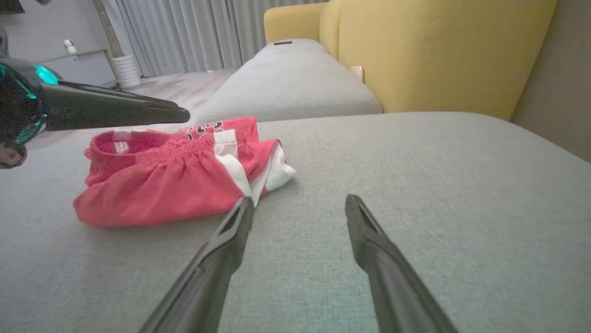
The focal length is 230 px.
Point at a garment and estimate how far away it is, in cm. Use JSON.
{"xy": [165, 177], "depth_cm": 19.7}
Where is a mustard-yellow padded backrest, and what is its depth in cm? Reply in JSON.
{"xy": [444, 52], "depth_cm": 49.4}
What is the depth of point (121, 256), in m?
0.194
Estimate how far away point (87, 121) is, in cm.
14.9
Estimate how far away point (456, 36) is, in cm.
47.1
